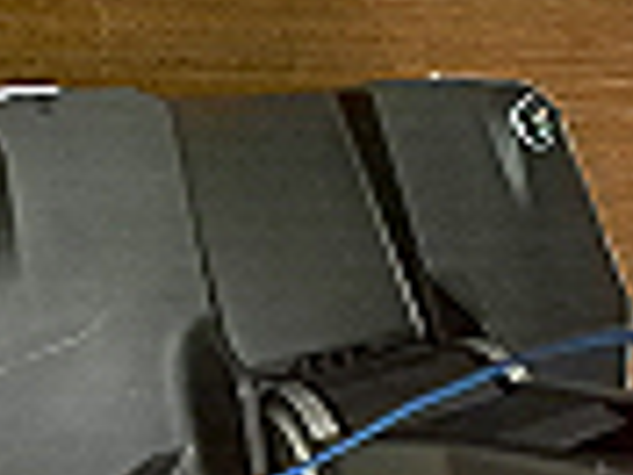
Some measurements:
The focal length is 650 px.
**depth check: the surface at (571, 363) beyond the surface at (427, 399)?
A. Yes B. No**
A

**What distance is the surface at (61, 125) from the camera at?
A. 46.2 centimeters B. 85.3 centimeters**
A

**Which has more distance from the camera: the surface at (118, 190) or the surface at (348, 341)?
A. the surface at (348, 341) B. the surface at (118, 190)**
A

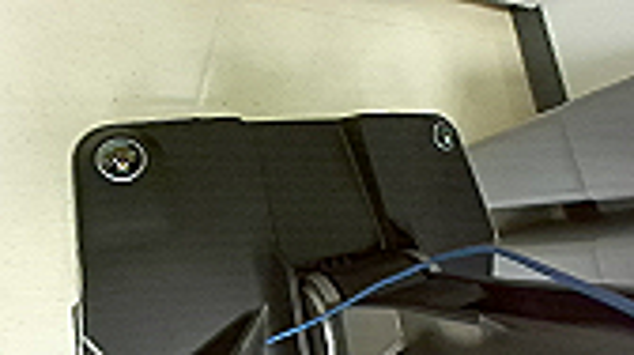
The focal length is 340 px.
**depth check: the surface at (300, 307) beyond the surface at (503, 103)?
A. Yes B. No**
B

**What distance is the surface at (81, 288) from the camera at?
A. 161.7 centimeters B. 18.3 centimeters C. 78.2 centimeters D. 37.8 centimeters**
D

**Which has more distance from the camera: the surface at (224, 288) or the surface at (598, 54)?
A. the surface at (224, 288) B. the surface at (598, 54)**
B

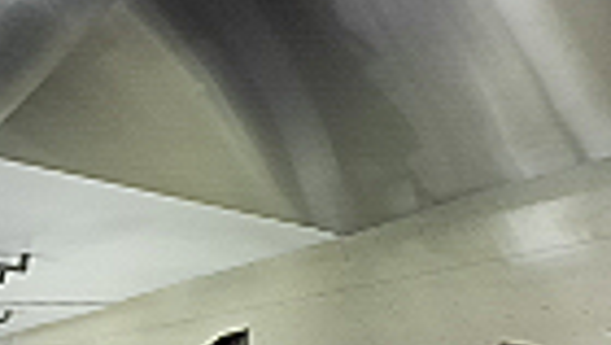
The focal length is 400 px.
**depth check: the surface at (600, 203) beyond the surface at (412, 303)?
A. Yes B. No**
B

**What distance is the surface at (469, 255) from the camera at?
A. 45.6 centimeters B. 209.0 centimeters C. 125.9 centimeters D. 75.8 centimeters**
D

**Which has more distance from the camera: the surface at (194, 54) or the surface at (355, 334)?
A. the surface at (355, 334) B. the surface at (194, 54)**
A

